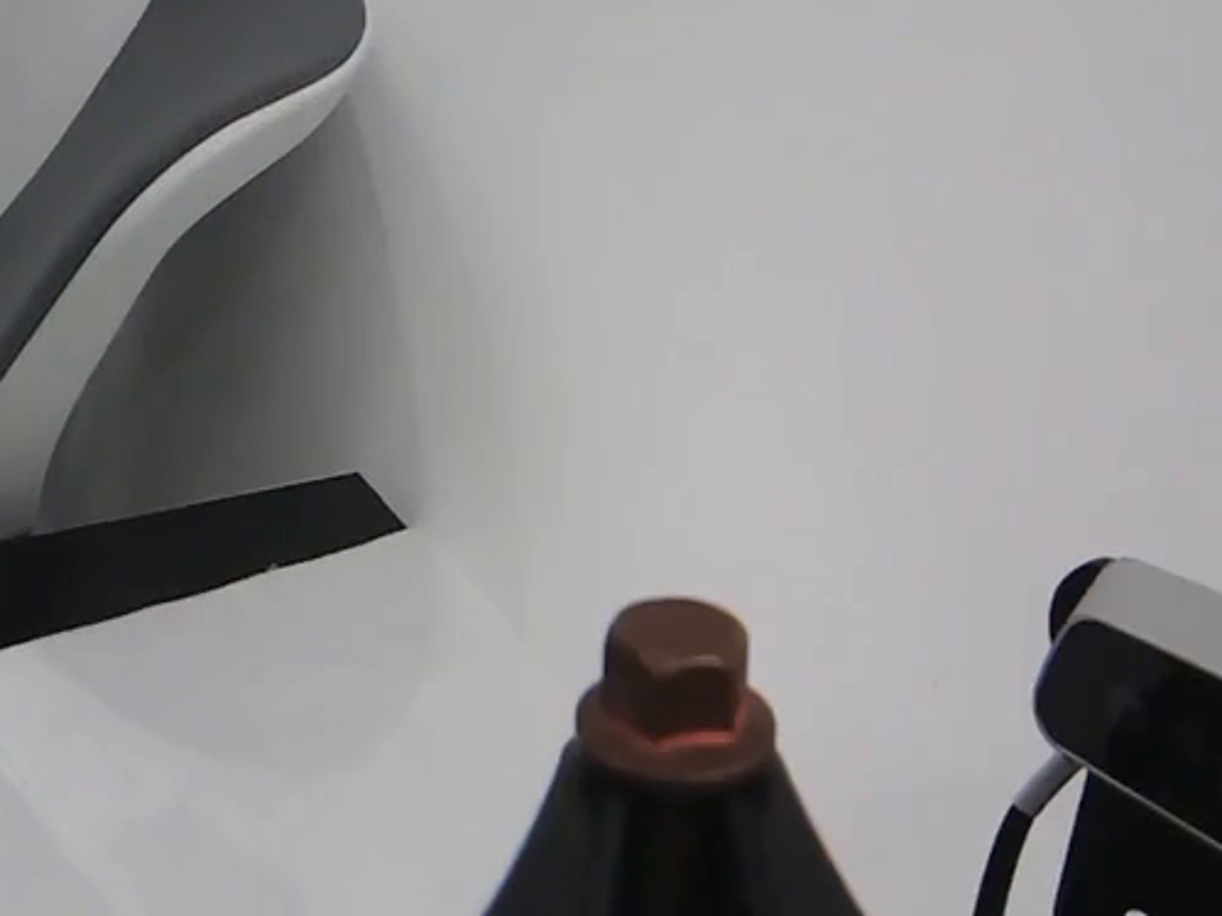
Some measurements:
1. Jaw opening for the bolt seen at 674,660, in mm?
~12 mm
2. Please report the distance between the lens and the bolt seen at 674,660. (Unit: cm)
~9.6 cm
